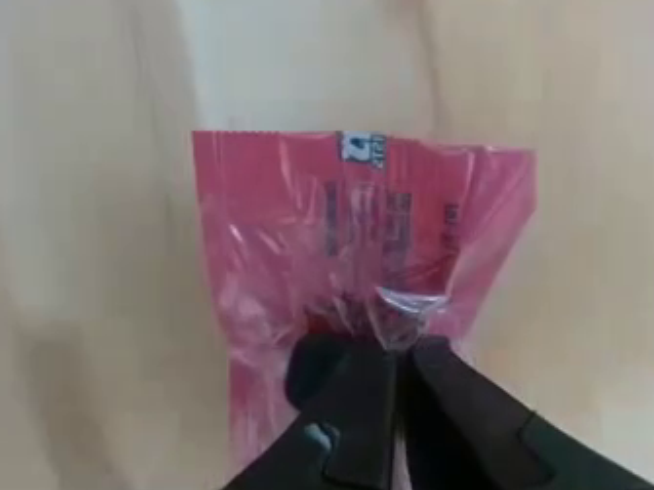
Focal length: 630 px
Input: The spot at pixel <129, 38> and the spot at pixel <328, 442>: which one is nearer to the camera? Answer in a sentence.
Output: Of the two, the spot at pixel <129, 38> and the spot at pixel <328, 442>, the one nearest the camera is the spot at pixel <328, 442>.
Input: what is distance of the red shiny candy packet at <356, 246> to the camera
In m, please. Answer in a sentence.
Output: The camera depth at the red shiny candy packet at <356, 246> is 0.105 m.
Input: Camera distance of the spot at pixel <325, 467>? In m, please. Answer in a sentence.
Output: From the viewpoint of this photo, the spot at pixel <325, 467> is 0.061 m away.
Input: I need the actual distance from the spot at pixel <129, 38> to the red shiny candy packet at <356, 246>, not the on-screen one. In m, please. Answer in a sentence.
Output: The 3D distance between the spot at pixel <129, 38> and the red shiny candy packet at <356, 246> comes to 0.056 m.
